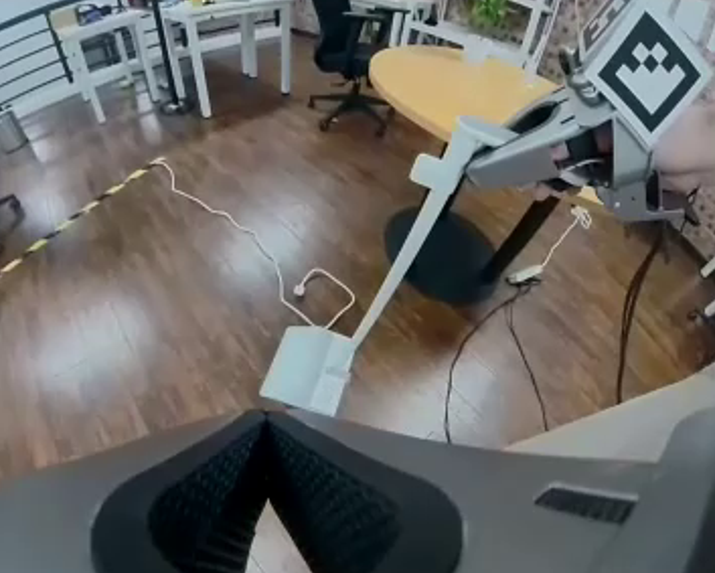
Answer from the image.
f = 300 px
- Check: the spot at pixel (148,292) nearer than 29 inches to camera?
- No.
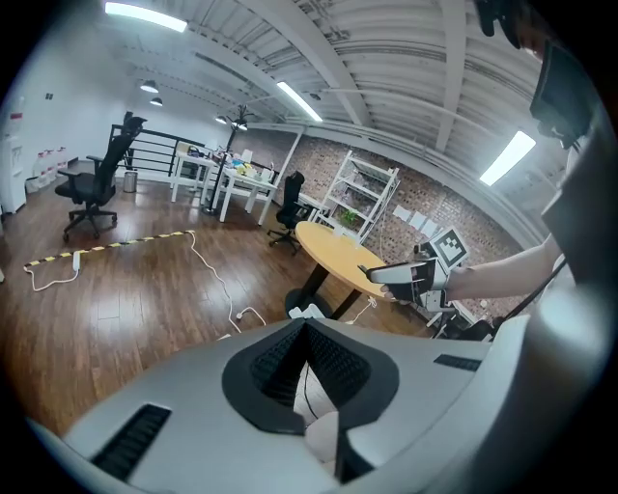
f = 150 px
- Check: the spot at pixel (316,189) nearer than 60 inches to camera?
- No.
